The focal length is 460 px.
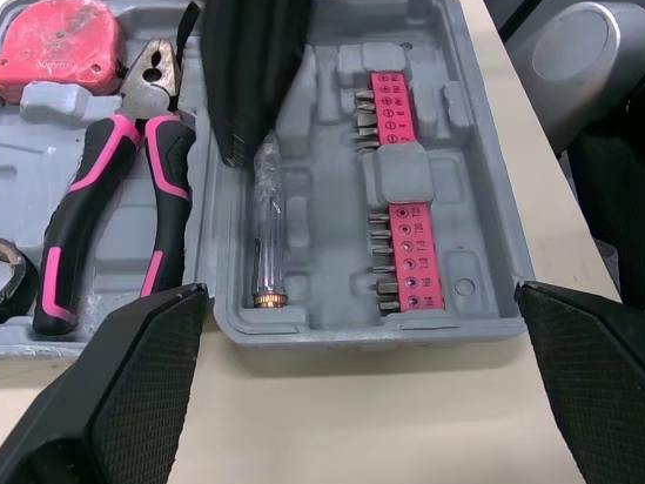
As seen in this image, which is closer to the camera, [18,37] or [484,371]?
[484,371]

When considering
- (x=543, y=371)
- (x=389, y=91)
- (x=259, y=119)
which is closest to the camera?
(x=543, y=371)

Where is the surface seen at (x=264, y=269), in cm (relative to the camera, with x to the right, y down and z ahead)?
(-2.2, 1.1, 17.7)

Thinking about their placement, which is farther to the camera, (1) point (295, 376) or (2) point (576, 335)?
(1) point (295, 376)

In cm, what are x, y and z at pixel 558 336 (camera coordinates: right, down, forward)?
(4.4, 1.8, 8.4)

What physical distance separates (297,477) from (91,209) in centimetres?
13.1

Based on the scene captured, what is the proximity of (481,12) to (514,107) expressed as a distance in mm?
80

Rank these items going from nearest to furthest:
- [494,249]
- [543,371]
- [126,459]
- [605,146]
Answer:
1. [126,459]
2. [543,371]
3. [494,249]
4. [605,146]

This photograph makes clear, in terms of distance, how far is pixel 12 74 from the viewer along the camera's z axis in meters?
0.228

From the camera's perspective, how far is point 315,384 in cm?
16.7

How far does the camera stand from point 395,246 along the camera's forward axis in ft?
0.588

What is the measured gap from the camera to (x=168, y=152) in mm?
201

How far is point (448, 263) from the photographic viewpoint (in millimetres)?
180

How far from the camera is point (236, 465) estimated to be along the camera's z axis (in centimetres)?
15.6

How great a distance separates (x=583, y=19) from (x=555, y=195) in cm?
21.4

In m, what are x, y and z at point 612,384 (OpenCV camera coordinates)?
(0.044, 0.022, 0.067)

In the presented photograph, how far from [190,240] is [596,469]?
150 mm

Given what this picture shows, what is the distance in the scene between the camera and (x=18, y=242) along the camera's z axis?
0.618ft

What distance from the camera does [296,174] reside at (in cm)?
20.3

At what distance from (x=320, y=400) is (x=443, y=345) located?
49mm

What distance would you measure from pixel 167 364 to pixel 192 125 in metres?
0.165

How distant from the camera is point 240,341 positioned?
15.8 cm

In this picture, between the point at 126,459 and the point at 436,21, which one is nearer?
the point at 126,459
